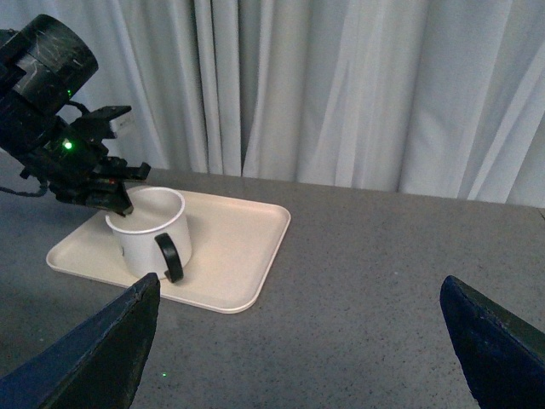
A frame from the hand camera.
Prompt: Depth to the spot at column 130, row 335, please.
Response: 8.1 centimeters

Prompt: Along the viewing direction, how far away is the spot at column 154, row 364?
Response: 33.7 centimeters

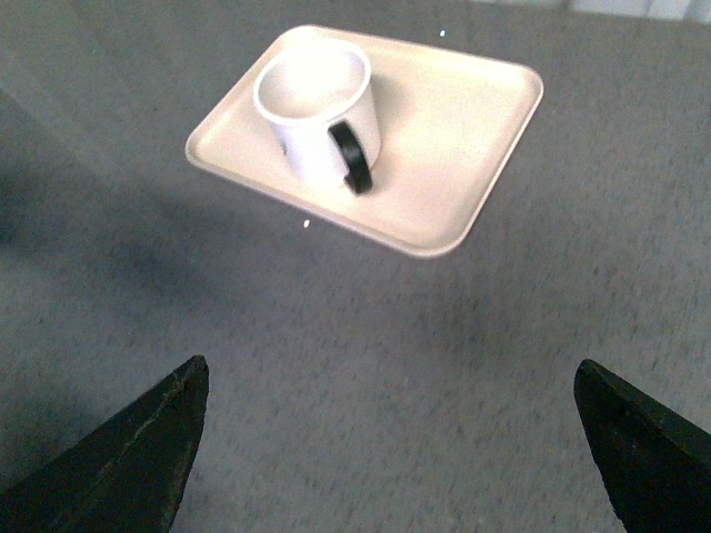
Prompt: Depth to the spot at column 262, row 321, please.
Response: 35.0 centimeters

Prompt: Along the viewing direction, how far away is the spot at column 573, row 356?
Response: 29.1 centimeters

